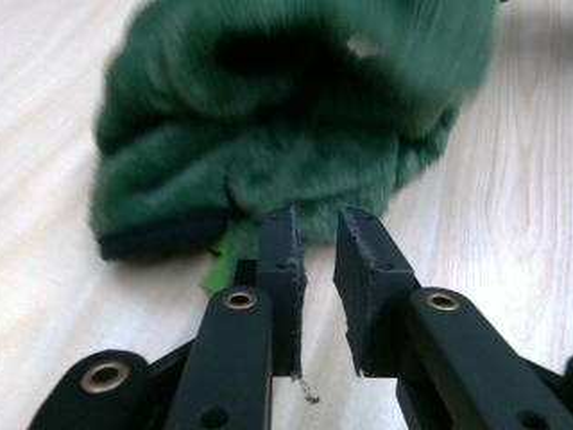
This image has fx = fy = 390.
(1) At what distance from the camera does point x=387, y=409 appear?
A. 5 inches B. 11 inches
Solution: A
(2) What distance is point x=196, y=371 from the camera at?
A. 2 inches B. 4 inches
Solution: A
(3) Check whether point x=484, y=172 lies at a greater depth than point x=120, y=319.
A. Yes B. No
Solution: A
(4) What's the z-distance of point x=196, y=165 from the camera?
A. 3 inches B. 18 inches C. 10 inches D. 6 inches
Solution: D
